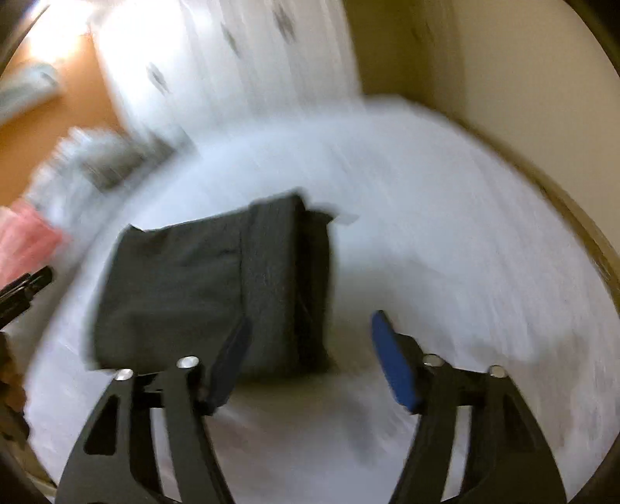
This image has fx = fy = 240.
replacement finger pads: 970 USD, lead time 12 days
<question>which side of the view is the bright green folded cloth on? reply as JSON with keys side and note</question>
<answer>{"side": "left of center", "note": "the folded cloth is dark grey or black, not bright green"}</answer>
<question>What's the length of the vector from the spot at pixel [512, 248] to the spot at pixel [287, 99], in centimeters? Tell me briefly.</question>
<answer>Approximately 189.1cm.</answer>
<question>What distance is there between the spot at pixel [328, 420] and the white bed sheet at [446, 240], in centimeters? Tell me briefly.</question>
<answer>About 25.3cm, straight-line.</answer>
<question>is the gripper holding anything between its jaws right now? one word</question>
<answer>No</answer>
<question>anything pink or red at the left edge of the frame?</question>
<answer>Yes, something pinkish-red</answer>
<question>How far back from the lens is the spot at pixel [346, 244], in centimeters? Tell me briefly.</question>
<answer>31.2cm, roughly.</answer>
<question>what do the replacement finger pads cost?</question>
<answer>The replacement finger pads cost 970 USD.</answer>
